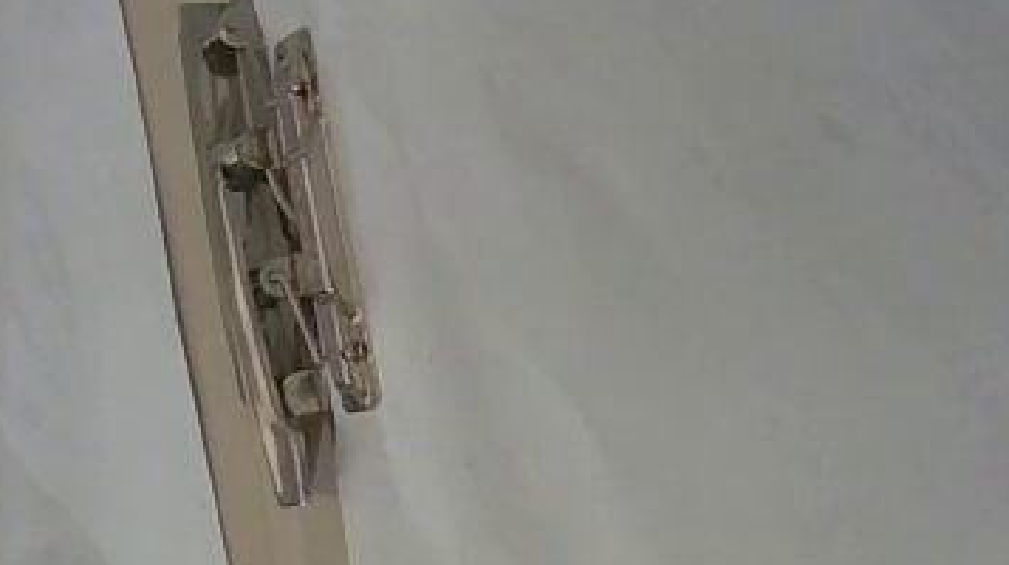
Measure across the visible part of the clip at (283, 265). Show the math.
Actual size ≈ 8.9 cm
Endpoints: (231, 1), (319, 442)
Size in pixels = √((319 − 231)² + (442 − 1)²) = 450 px
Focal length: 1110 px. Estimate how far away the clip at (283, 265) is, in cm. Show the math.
Depth = focal length × actual size ÷ size in pixels = 1110 × 8.9 ÷ 450 = 22.0 cm
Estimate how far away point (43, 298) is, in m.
0.303
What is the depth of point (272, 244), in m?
0.219
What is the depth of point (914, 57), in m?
0.127
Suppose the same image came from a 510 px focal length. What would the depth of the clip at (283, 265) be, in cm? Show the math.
Depth = focal length × actual size ÷ size in pixels = 510 × 8.9 ÷ 450 = 10.1 cm
